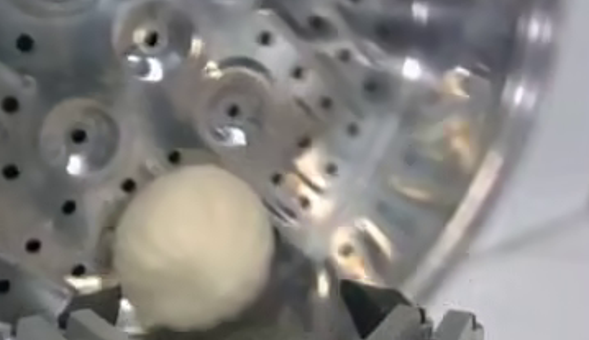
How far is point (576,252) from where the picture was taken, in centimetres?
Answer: 64 cm.
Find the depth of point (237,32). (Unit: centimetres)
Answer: 24 cm.
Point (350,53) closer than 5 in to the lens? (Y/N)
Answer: N.
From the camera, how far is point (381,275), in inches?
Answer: 11 in.
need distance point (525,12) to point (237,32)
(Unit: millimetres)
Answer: 120 mm.
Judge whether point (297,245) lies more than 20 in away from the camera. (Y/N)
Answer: N.
